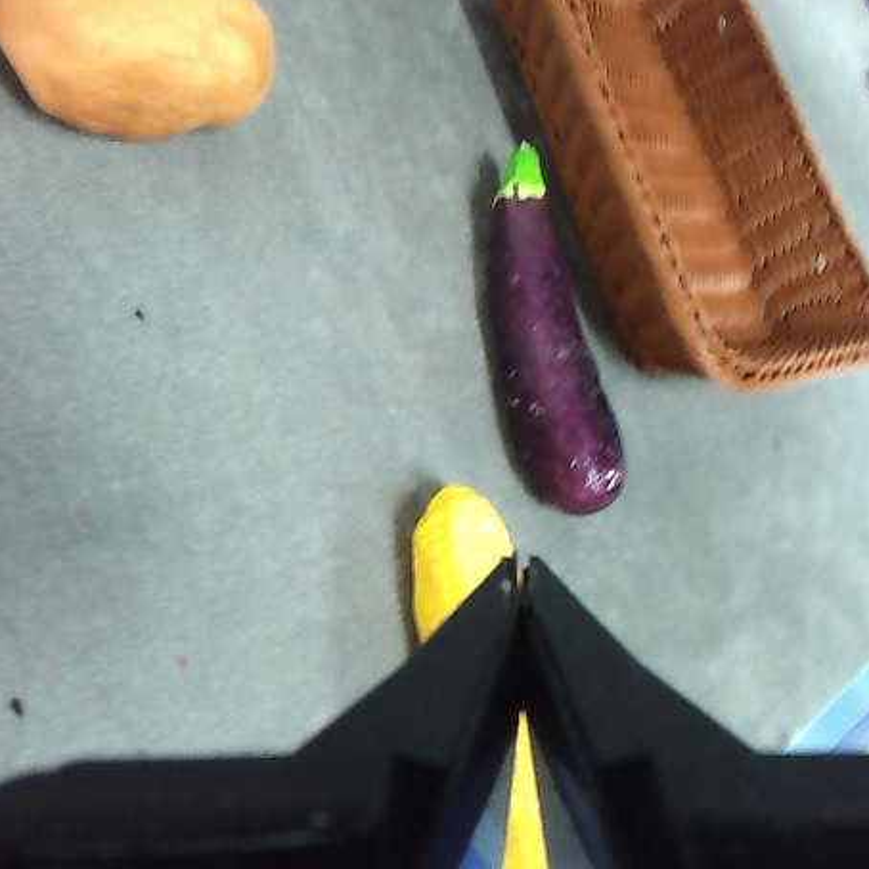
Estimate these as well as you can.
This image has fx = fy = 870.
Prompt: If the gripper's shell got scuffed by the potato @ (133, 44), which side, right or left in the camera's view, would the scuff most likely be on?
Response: left

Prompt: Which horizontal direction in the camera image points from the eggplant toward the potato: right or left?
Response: left

